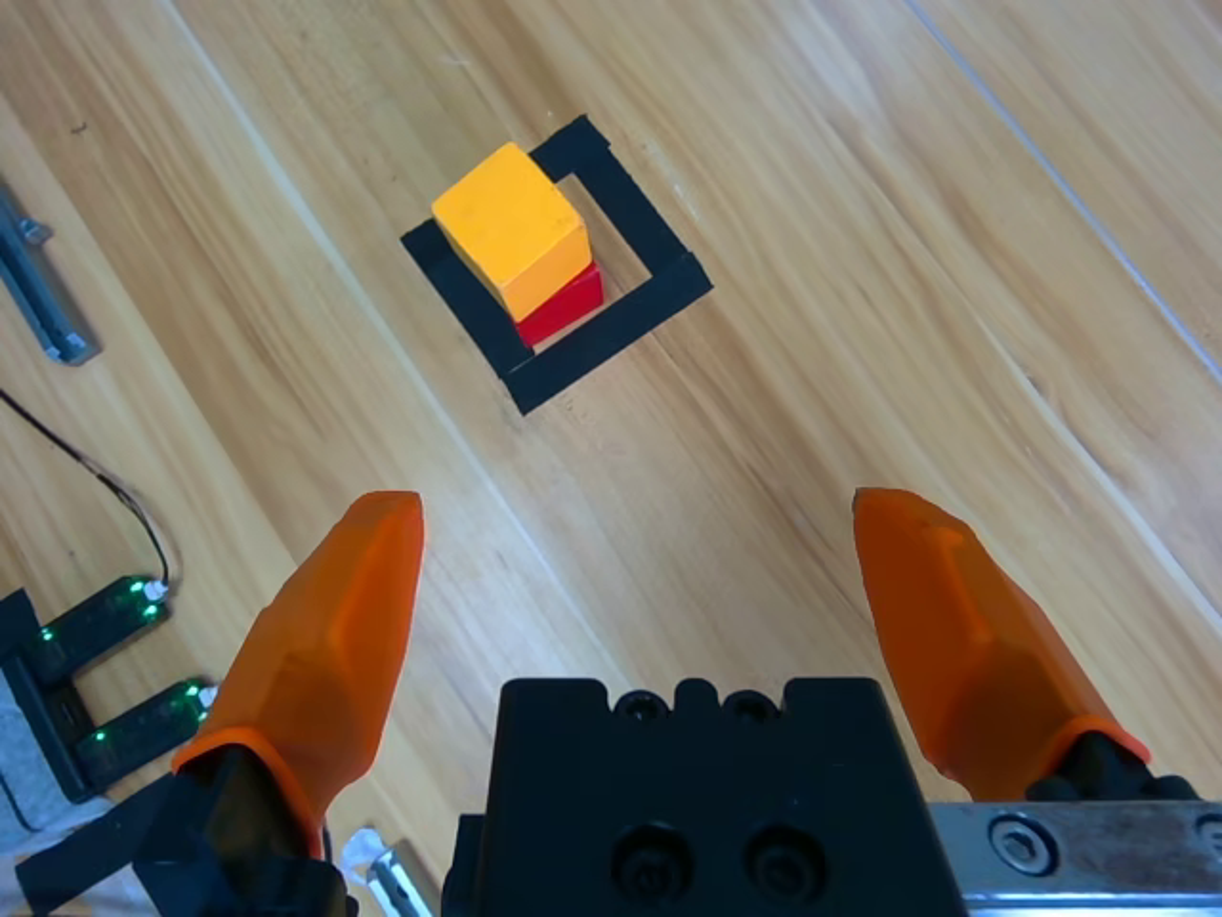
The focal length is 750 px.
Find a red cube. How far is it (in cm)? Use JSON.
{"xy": [579, 297], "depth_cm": 31.0}
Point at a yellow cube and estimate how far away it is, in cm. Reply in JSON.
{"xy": [506, 218], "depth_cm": 25.7}
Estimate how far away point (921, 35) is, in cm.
34.3
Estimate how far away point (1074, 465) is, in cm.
31.9
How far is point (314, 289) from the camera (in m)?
0.341
